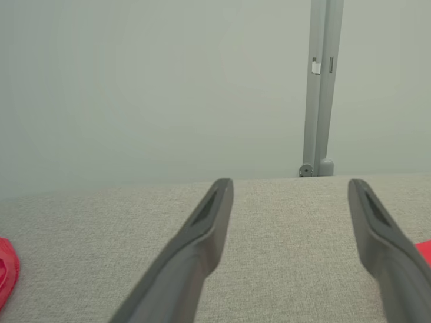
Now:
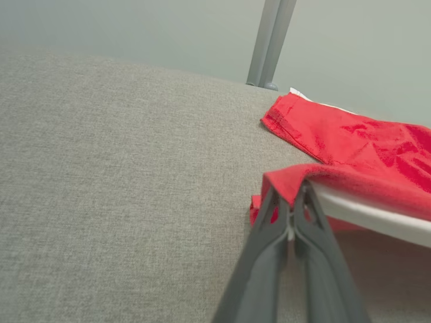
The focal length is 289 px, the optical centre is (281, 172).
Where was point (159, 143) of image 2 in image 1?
[248, 278]
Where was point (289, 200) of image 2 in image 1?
moved
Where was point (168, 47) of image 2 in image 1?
[228, 152]
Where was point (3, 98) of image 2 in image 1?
[108, 258]
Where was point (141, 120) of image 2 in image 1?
[227, 254]
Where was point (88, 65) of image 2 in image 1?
[170, 201]
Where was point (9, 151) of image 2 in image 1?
hidden
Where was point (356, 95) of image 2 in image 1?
[415, 149]
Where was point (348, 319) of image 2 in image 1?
on the gripper
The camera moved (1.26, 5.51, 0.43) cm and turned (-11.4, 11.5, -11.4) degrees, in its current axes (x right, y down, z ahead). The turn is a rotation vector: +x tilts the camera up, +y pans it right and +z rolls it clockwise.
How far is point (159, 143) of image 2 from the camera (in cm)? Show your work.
Match in image 1: (248, 278)
Lens distortion: small
Without the rotation = (248, 278) rotated by (11.4, -11.5, 11.4) degrees = (175, 206)
Shift in y = 206 - 143 = 63 px
Pixels from centre = 206 - 172 = 34 px
Depth = (focal length * move down - pixels from centre * move ahead) / shift = (289 * 5.51 - 34 * 0.43) / 63 = (1592.39 - 14.62) / 63 = 1577.77 / 63 = 25.0 cm
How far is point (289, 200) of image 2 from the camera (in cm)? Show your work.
Match in image 1: it moved, so can't triangulate
Depth: about 9.1 cm
